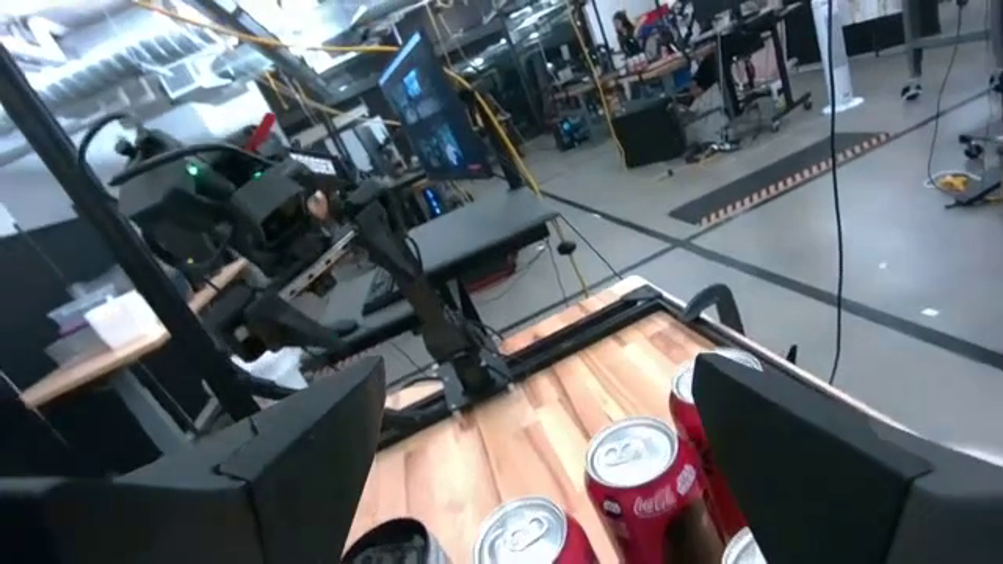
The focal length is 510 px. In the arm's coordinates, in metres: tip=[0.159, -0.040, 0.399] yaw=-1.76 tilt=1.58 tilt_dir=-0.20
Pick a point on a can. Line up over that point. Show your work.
Can: pixel (643, 464)
Going straight down, the gripper lands: below the picture
Error right in the picture: about 0.014 m
Error up in the picture: about 0.131 m
Picture right, in the arm's axes = (cos(yaw), sin(yaw)) = (cos(-1.76), sin(-1.76)) = (-0.188, -0.982)
Picture up, in the arm's axes = (-sin(yaw), cos(yaw)) = (0.982, -0.188)
Move = error right * picture right + error up * picture up = 0.014 * (-0.188, -0.982) + 0.131 * (0.982, -0.188) = (0.126, -0.038) m
New position = tip + move = (0.159, -0.040) + (0.126, -0.038) = (0.285, -0.078) m
Distance to move = sqrt(0.126^2 + (-0.038)^2) = 0.132 m
Already lined up (within 0.02 m)? 0.132 >= 0.02, so no
